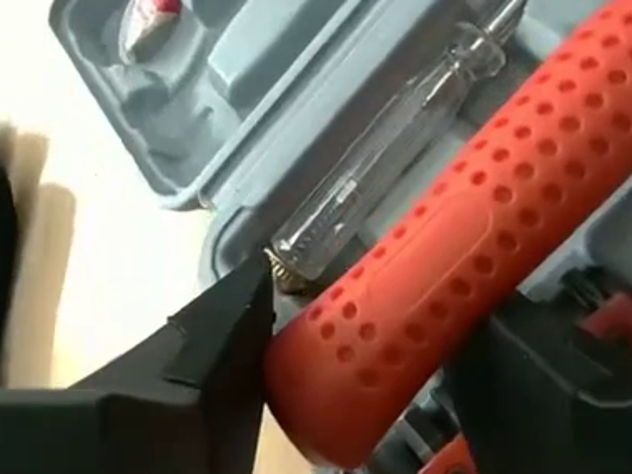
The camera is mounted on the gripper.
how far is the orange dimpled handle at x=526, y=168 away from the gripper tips 4.3 cm
